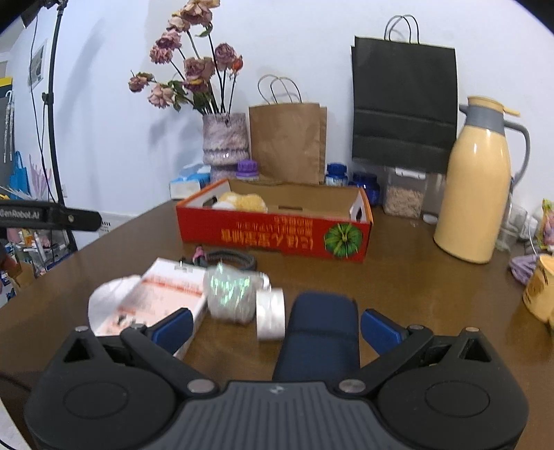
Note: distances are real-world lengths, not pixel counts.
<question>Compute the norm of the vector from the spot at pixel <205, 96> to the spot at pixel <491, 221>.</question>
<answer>28.9 inches</answer>
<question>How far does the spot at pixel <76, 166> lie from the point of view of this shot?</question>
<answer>42.1 inches</answer>
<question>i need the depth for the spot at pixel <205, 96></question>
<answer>23.1 inches</answer>
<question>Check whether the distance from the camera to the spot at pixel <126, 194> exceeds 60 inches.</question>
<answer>No</answer>
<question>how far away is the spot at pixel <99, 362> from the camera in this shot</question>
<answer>2.1 inches</answer>
